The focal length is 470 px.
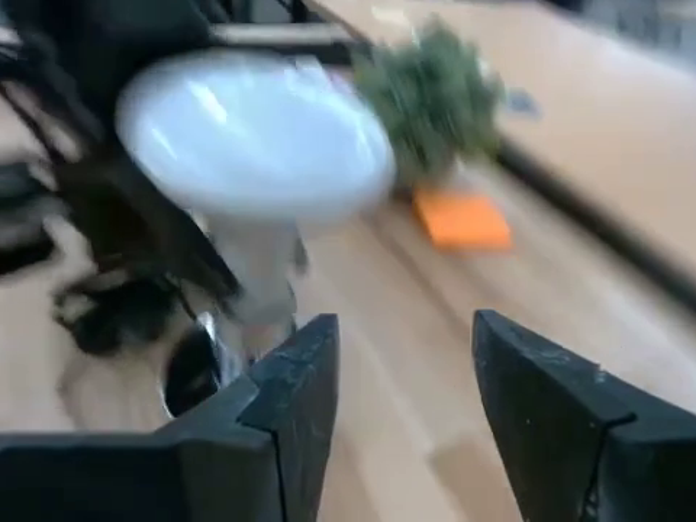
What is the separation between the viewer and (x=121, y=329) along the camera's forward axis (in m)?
0.299

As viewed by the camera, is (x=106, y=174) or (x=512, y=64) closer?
(x=106, y=174)

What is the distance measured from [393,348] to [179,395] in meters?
0.143

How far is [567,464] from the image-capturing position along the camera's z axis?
66mm

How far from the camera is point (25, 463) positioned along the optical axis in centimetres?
3.6

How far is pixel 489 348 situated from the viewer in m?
0.094

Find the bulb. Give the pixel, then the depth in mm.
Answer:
(253,138), 161 mm

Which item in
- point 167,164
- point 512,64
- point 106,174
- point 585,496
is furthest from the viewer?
point 512,64

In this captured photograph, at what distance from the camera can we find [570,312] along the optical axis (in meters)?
0.385

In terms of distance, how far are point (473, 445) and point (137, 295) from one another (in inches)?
9.10

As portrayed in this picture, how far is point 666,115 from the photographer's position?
82.3 centimetres

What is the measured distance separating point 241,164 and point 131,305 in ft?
0.628

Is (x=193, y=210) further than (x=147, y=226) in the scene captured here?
No

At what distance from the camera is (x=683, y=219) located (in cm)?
53.4

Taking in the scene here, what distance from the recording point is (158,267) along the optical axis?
0.224m

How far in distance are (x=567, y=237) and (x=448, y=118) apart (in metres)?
0.188

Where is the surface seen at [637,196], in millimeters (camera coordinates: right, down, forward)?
(353, -79, 563)

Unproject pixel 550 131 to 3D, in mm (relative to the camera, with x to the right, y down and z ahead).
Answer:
(297, -190, 682)
